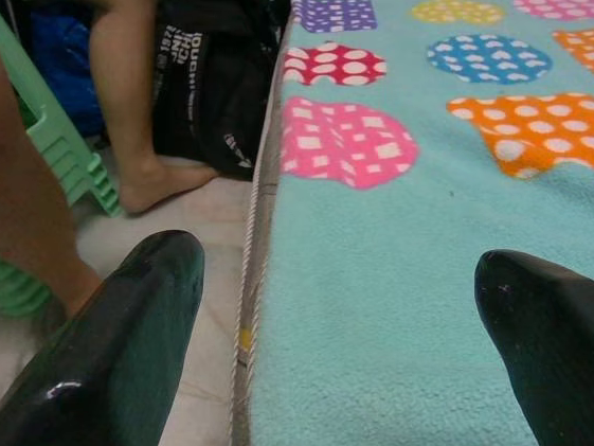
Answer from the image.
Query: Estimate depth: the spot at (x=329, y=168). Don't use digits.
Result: Twelve inches.
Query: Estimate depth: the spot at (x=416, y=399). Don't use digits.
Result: Seven inches.
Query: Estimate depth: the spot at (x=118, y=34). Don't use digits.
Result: Thirty-three inches.
